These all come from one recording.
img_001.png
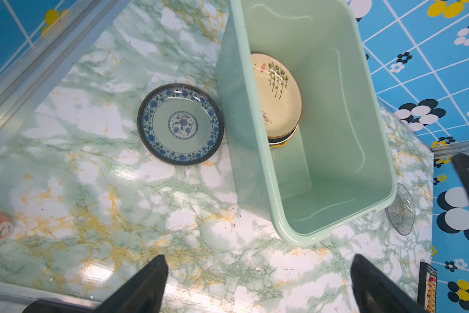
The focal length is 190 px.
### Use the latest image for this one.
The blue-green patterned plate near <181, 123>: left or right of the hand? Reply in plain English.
Left, I think.

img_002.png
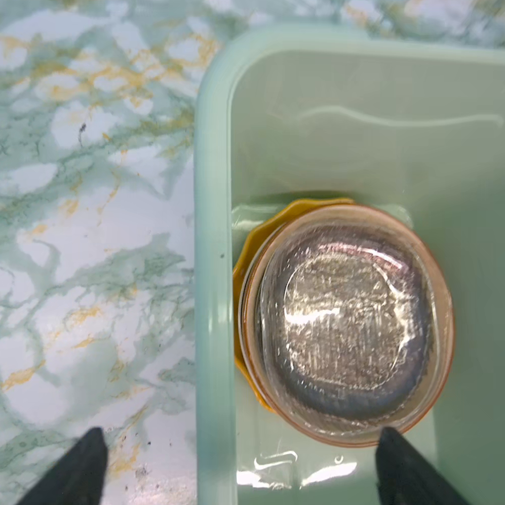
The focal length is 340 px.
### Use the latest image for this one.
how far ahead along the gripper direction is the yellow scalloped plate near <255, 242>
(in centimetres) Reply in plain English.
Roughly 20.1 cm.

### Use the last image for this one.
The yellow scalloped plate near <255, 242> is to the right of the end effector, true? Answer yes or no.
Yes.

